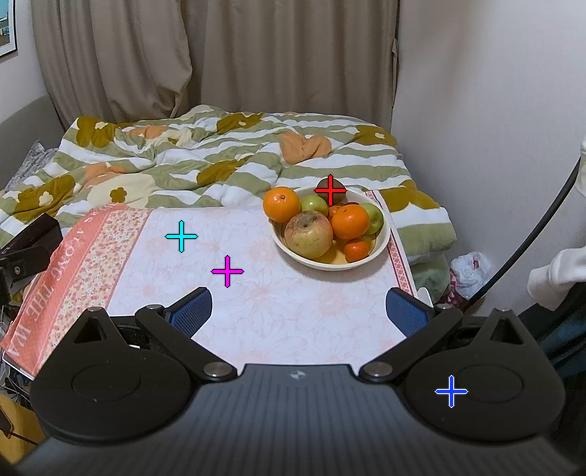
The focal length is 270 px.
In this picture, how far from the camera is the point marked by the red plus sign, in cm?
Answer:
Approx. 47cm
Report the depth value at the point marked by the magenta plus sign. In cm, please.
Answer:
Approx. 41cm
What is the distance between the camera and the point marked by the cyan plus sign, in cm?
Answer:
Approx. 46cm
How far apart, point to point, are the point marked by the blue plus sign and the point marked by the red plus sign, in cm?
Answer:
Approx. 44cm
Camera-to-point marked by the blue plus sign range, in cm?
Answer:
Approx. 4cm
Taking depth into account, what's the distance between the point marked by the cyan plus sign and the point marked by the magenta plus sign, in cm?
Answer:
Approx. 12cm
